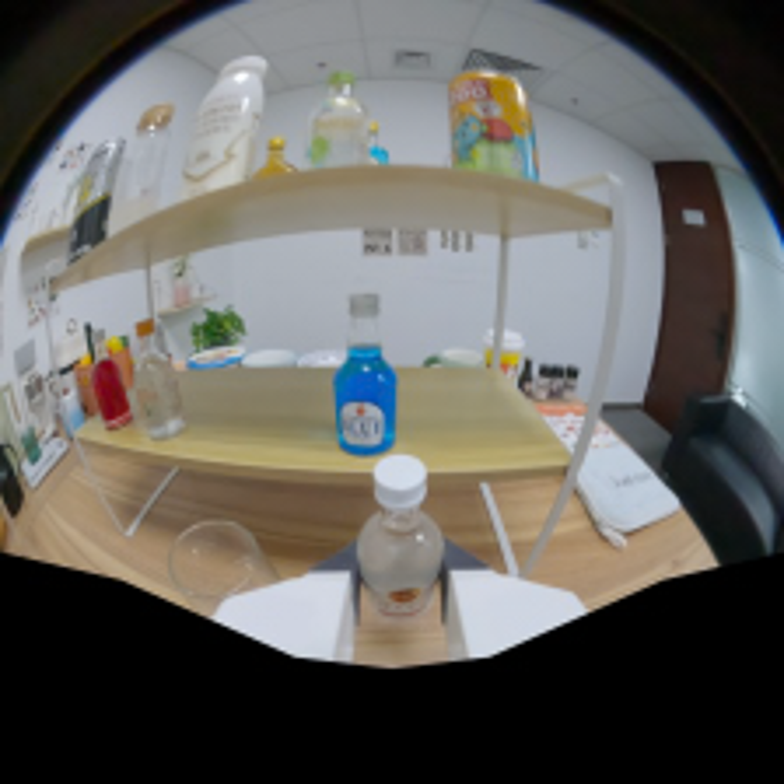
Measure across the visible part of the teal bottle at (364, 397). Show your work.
Actual span ≈ 9.6 cm
Edges: (364, 295), (364, 453)
Span in pixels = 453 − 295 = 158 px
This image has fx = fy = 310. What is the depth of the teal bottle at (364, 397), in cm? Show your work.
Distance = focal length × actual span / span in pixels = 310 × 9.6 / 158 = 18.8 cm
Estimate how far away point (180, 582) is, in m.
0.113
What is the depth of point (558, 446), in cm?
20.2
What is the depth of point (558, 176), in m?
1.494
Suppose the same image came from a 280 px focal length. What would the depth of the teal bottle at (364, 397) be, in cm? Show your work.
Distance = focal length × actual span / span in pixels = 280 × 9.6 / 158 = 17.0 cm
